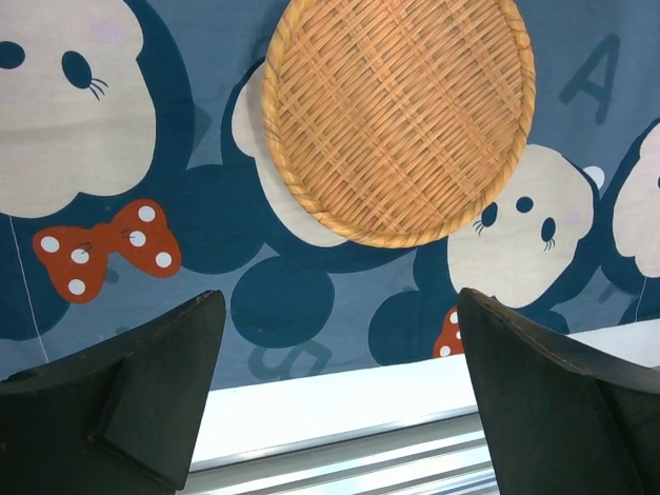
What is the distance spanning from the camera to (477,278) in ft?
1.06

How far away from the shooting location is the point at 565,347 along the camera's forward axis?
89 mm

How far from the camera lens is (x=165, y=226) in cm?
25.4

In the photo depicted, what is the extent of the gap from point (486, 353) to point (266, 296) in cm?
18.8

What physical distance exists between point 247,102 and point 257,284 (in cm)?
11.7

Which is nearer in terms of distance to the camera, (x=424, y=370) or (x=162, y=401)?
(x=162, y=401)

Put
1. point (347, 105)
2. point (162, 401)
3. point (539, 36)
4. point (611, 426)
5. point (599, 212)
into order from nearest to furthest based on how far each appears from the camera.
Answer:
point (611, 426) < point (162, 401) < point (347, 105) < point (539, 36) < point (599, 212)

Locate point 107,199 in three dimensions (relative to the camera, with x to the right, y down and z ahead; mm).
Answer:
(-130, -28, 241)

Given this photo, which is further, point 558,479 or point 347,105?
point 347,105

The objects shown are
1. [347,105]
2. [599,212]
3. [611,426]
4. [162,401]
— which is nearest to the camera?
[611,426]

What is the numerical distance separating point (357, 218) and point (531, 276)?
167 millimetres

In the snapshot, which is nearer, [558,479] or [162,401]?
[558,479]

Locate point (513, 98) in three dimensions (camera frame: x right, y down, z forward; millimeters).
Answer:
(121, -98, 268)

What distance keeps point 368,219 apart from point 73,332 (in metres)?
0.20

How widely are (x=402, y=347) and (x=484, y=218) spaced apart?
0.12 m

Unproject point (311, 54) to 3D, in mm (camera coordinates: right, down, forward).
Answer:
(-11, -110, 233)

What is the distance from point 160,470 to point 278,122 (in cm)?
18.6

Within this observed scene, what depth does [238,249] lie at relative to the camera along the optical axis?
269 mm

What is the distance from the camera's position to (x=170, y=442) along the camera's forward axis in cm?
10.4

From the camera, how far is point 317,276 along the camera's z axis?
288 millimetres

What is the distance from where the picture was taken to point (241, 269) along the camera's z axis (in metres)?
0.27

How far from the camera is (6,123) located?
218mm

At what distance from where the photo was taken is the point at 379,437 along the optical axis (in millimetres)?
353
